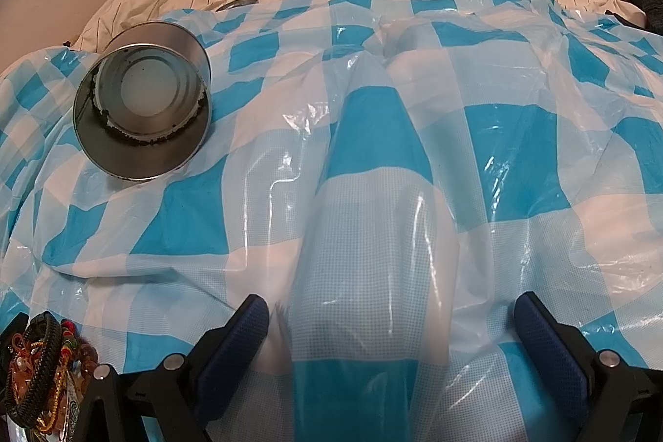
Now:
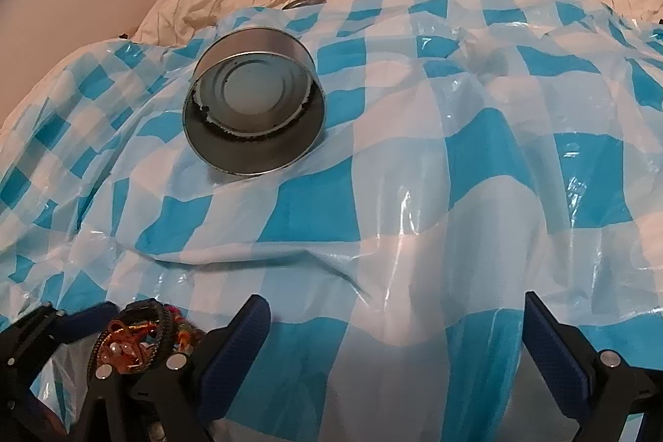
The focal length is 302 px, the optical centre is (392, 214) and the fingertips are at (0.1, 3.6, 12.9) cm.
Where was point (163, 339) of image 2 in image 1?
[46, 354]
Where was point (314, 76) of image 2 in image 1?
[203, 69]
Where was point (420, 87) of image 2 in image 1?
[312, 71]
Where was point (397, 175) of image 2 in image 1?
[268, 174]
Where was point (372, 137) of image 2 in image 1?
[250, 132]
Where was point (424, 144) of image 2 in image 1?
[304, 135]
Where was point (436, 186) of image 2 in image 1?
[313, 184]
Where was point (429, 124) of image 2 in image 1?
[313, 111]
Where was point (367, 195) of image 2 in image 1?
[235, 199]
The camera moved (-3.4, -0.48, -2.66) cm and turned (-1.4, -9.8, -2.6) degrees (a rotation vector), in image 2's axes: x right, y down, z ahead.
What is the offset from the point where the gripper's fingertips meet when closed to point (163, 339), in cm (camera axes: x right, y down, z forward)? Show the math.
Match in image 1: (46, 354)
Lens distortion: too large to triangulate
Depth ≈ 10.3 cm
Right of the camera ≈ -10.9 cm
Down from the camera ≈ 6.0 cm
Offset = (right, down, depth) − fingertips = (-10.9, 6.0, 10.3) − (0.1, 3.6, 12.9) = (-11.0, 2.4, -2.6) cm
Would the fingertips close on that exact spot? no
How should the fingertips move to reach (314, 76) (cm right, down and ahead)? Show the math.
Match in image 1: (203, 69)
Lens distortion: too large to triangulate
Depth ≈ 16.9 cm
Right of the camera ≈ -4.9 cm
Down from the camera ≈ -8.6 cm
Offset = (right, down, depth) − fingertips = (-4.9, -8.6, 16.9) − (0.1, 3.6, 12.9) = (-5.0, -12.2, 4.0) cm
Would the fingertips close on that exact spot? no
